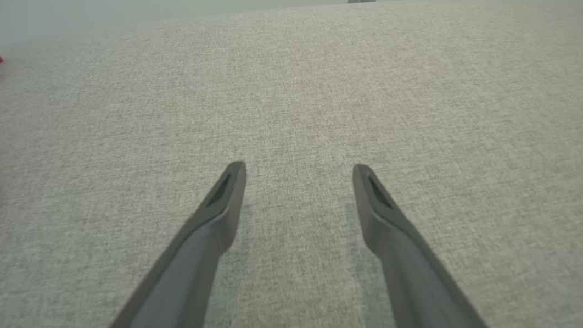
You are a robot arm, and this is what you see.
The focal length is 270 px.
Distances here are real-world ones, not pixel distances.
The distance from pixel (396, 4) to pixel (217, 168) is 265 mm.
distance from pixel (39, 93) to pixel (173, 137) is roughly 123 mm
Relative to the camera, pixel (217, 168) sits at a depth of 128 mm.
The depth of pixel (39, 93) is 177 mm.
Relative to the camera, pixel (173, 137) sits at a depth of 142 mm.
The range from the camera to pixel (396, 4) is 272 mm.
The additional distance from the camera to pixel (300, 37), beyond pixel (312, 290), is 121 mm.
